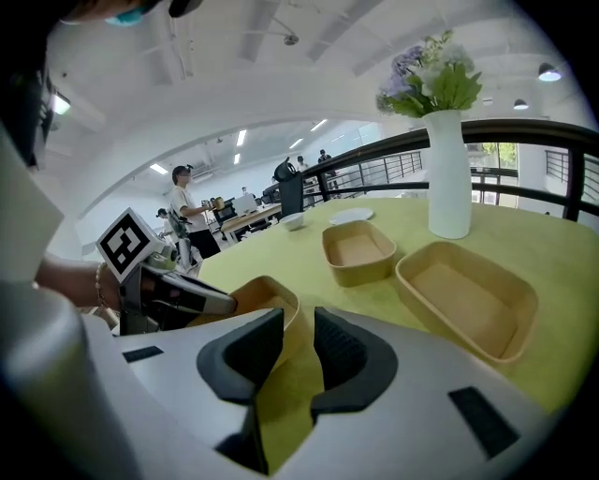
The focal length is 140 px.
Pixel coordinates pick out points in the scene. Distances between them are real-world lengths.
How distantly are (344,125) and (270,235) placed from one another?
17.831ft

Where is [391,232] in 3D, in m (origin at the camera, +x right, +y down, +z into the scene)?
(0.223, -0.011, 0.303)

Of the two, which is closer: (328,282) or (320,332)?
(320,332)

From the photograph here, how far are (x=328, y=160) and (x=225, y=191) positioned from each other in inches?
180.51

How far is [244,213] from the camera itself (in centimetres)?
176.2

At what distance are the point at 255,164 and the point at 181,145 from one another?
3.331 meters

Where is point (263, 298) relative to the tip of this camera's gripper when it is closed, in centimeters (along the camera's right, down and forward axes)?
(-5.0, 4.6, 10.9)

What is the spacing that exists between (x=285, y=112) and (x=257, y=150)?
242.7cm

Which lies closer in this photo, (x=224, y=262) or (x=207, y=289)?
(x=207, y=289)

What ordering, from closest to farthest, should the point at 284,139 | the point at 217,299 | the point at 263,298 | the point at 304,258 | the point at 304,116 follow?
the point at 217,299 < the point at 263,298 < the point at 304,258 < the point at 304,116 < the point at 284,139

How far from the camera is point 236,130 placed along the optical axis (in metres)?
1.938

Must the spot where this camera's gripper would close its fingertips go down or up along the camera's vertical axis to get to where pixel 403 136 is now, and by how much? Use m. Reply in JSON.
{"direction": "up", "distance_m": 0.481}

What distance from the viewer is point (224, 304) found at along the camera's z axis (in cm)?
16.2

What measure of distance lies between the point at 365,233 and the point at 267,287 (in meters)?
0.244

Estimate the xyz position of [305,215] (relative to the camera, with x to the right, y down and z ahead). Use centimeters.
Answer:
(3.6, -11.2, 70.1)

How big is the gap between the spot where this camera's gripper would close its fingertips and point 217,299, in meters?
0.111

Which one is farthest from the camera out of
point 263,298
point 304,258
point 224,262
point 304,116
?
point 304,116

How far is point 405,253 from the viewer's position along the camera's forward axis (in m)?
0.226

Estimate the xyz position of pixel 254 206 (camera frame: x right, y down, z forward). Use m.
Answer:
(-0.592, -0.409, 1.815)

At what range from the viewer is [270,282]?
208 mm

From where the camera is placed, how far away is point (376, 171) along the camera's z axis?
342.2 cm

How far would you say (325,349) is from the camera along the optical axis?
0.279 ft

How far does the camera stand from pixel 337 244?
327mm

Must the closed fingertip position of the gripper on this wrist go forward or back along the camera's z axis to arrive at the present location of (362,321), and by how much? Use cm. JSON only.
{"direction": "back", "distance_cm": 2.9}

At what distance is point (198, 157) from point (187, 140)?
2692mm

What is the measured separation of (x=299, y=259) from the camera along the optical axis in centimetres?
34.0

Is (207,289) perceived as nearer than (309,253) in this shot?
Yes
